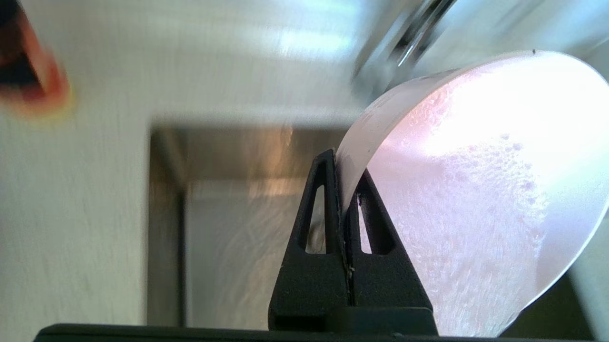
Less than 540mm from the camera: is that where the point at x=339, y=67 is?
Yep.
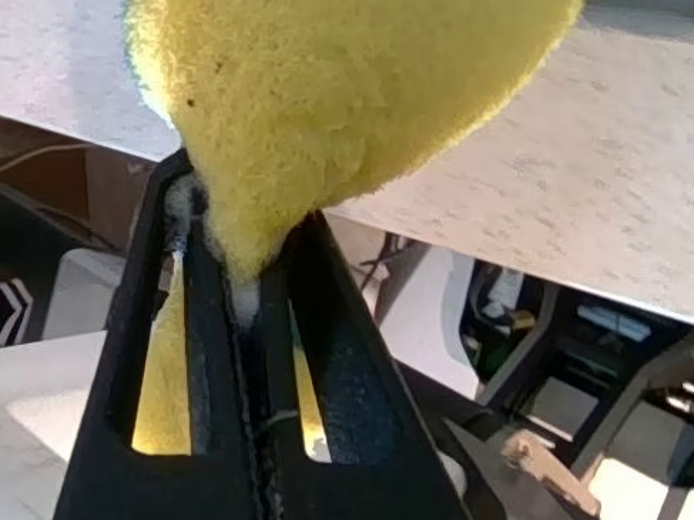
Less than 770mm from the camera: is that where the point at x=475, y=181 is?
Yep.
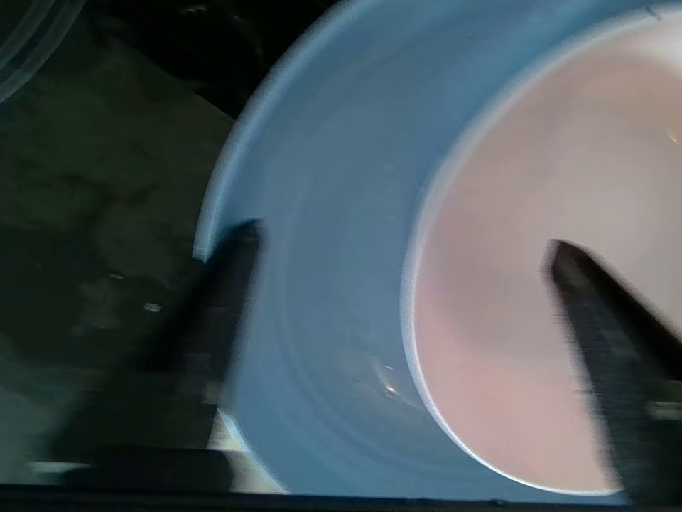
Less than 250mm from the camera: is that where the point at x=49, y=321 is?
Yep.
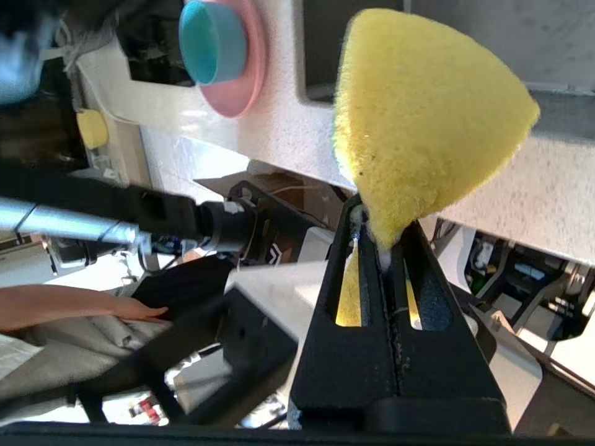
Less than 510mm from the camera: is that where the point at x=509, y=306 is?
Nope.
